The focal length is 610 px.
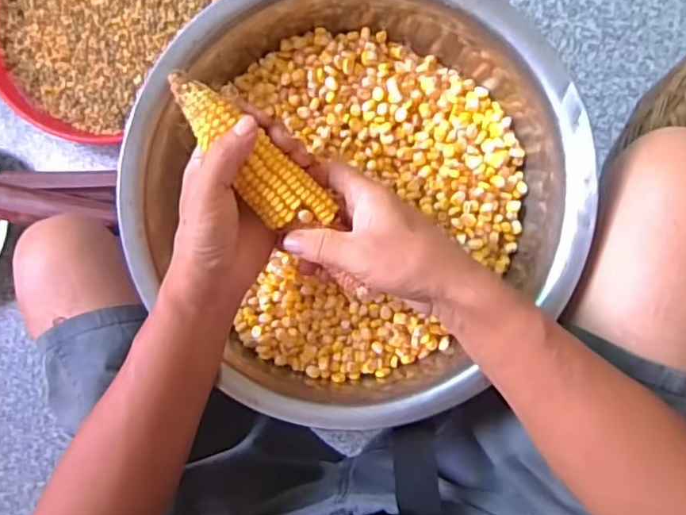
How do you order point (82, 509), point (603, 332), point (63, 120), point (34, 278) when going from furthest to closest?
point (63, 120), point (34, 278), point (603, 332), point (82, 509)

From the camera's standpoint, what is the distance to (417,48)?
52.6 centimetres

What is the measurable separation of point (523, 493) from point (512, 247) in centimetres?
19.2

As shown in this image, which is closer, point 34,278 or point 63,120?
point 34,278

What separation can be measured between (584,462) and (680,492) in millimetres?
52

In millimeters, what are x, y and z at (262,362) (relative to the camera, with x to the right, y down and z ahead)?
(-68, 87, 495)

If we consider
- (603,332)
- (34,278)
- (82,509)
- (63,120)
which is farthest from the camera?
(63,120)

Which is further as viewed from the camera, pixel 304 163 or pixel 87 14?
pixel 87 14

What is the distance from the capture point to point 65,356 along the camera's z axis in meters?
0.485

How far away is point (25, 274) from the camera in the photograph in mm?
500

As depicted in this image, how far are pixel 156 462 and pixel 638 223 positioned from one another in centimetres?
36.9

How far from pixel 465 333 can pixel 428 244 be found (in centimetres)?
6.7

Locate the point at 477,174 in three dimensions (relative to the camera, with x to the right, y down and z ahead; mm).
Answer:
(106, -66, 499)

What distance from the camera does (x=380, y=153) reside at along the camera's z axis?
1.727ft

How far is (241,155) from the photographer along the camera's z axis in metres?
0.407

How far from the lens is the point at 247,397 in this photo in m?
0.458

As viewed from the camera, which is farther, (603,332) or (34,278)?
(34,278)

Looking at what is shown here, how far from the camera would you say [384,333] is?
0.505m

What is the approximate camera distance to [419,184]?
1.712 ft

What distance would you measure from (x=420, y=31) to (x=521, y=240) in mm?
196

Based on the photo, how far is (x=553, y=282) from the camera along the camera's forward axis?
451 mm

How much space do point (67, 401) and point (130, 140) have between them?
0.725 ft

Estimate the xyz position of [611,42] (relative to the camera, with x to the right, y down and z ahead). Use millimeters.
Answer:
(388, -311, 931)
